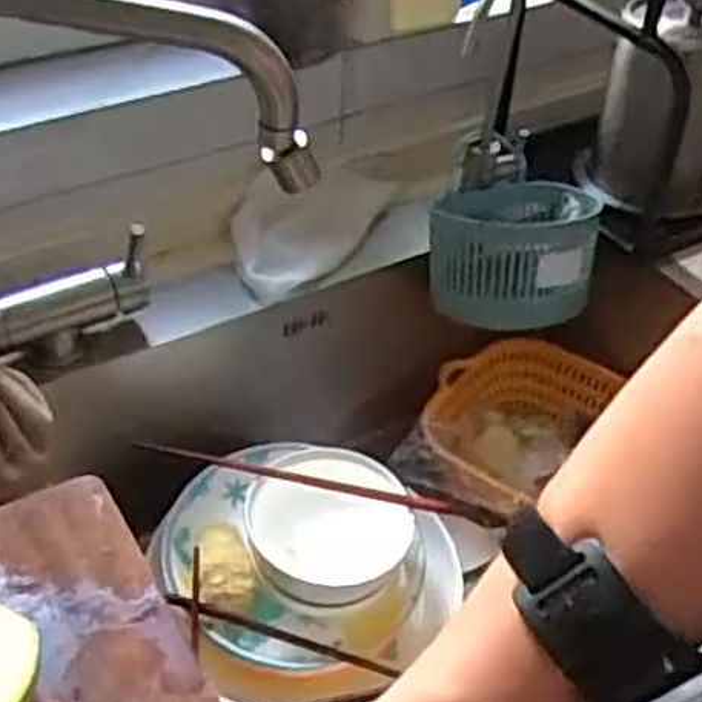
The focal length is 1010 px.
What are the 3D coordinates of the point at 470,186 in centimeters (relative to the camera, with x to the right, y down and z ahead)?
(11.0, -15.1, 92.7)

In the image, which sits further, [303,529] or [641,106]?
[641,106]

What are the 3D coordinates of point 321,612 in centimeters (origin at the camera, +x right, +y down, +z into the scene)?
(-2.2, 19.6, 75.5)

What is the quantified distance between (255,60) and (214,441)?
0.431 meters

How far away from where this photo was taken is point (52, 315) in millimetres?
743

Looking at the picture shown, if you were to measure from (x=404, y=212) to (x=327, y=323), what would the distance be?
0.438 ft

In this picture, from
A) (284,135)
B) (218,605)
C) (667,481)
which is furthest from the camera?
(218,605)

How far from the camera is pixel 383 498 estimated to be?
77.0 cm

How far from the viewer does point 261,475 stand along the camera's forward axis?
77.5 cm

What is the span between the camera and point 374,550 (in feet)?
2.548

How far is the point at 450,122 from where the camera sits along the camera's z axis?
0.978m

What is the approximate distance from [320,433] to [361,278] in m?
0.178

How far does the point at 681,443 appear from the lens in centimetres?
34.0

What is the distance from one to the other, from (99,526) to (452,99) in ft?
1.817

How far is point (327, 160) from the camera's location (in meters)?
0.916

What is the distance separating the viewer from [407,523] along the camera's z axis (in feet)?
2.513

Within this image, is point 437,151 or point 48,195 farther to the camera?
point 437,151

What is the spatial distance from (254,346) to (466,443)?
26.1cm

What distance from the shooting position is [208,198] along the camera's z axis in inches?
34.63

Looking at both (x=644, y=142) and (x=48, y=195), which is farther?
(x=644, y=142)

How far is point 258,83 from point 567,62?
58.5cm

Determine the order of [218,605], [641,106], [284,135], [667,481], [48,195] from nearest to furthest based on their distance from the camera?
[667,481]
[284,135]
[218,605]
[48,195]
[641,106]

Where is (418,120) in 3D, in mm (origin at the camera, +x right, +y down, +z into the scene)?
(64, -220, 962)
